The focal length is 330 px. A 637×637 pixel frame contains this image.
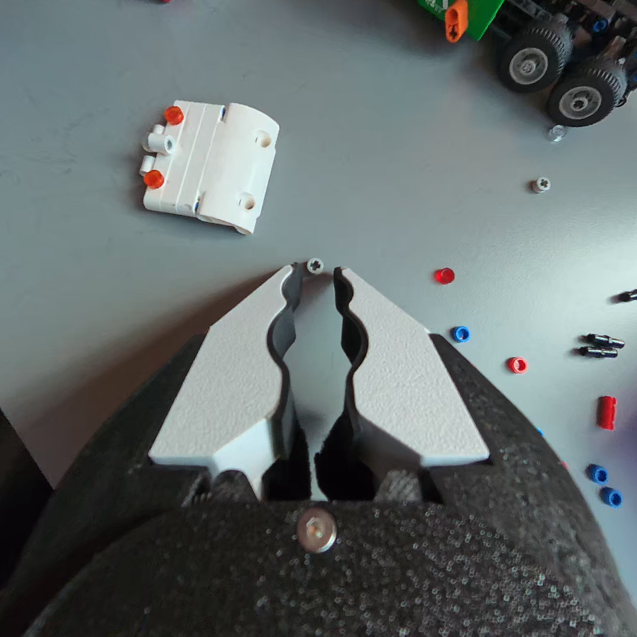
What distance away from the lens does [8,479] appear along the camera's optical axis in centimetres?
14.6

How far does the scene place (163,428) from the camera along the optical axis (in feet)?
0.23

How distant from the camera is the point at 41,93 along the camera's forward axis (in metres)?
0.15

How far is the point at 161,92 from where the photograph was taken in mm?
157

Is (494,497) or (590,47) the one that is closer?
(494,497)

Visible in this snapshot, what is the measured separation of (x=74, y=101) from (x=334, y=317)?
16.1 centimetres

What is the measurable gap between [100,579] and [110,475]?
0.064ft

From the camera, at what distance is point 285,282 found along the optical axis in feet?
0.39

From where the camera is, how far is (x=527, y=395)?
15.8 cm

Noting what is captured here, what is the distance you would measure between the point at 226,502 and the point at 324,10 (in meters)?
0.23

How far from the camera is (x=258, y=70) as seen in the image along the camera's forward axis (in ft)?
0.54

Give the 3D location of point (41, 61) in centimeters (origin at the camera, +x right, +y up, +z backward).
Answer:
(-13.3, 12.4, -15.3)

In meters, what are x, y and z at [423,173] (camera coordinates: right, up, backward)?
(0.055, 0.076, -0.166)

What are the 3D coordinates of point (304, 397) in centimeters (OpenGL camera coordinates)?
(-0.6, -3.5, -14.9)

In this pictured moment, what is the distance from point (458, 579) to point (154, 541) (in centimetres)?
4.4

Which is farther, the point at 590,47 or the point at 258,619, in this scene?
the point at 590,47

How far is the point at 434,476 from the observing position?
2.43 inches

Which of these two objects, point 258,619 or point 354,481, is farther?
point 354,481

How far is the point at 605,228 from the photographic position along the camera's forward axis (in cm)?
17.1

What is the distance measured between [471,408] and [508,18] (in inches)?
8.20

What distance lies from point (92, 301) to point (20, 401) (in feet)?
0.16
